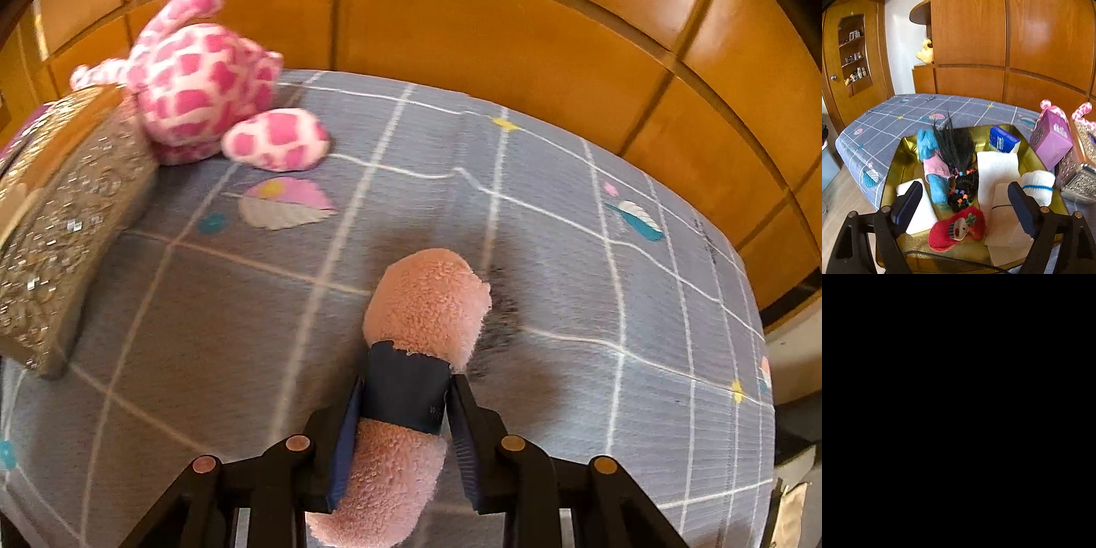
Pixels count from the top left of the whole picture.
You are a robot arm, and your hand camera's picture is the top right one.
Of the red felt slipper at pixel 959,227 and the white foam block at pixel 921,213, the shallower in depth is the red felt slipper.
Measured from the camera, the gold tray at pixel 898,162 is 25.8 cm away.
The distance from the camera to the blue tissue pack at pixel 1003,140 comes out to 26.5 cm.
